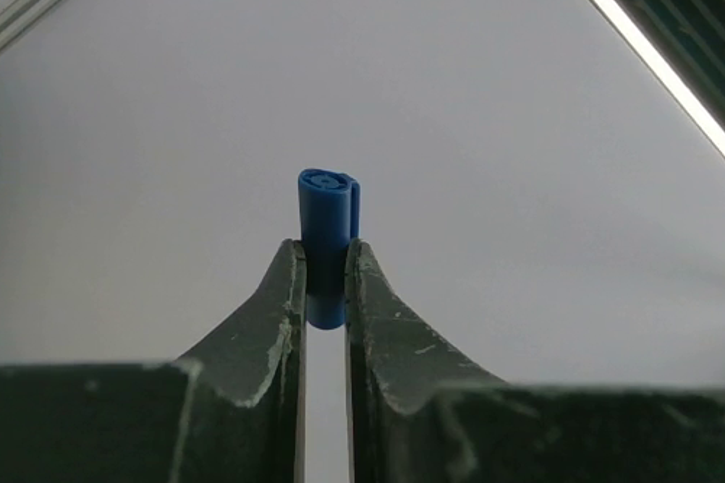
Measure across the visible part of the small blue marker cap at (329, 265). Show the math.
True span ≈ 3.7 cm
Edges: (329, 172), (329, 328)
Span in the image = 328 − 172 = 156 px
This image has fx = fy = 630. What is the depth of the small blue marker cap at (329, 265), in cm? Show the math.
Distance from the camera = focal length × true span / span in the image = 630 × 3.7 / 156 = 14.9 cm
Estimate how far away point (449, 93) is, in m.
0.844
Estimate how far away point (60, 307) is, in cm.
84.7
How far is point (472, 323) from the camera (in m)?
0.842
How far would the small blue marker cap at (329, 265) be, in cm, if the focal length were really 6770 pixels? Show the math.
Distance from the camera = focal length × true span / span in the image = 6770 × 3.7 / 156 = 160.6 cm
